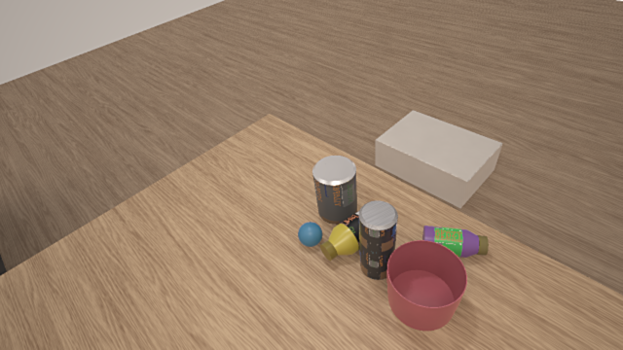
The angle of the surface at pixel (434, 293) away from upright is 90 deg.
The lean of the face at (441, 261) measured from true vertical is 3 deg.
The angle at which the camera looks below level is 43 deg.
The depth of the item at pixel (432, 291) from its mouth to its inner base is 7 centimeters.
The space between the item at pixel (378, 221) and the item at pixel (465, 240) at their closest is 5 centimeters.
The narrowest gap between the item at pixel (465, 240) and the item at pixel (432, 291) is 2 centimeters.
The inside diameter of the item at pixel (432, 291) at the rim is 10 centimeters.
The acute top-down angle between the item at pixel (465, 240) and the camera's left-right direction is 13 deg.
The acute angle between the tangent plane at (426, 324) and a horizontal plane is 86 deg.
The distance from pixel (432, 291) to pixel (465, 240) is 9 centimeters.
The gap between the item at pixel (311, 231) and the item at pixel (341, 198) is 3 centimeters.
